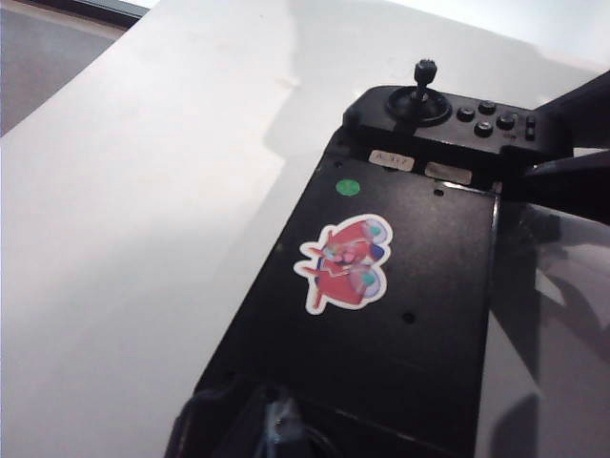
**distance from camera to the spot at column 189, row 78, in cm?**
26.7

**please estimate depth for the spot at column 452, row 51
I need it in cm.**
34.2

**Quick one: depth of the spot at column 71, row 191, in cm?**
19.9

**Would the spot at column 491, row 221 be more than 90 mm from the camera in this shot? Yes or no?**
yes

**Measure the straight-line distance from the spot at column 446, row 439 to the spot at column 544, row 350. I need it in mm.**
86

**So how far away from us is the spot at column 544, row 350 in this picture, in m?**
0.184

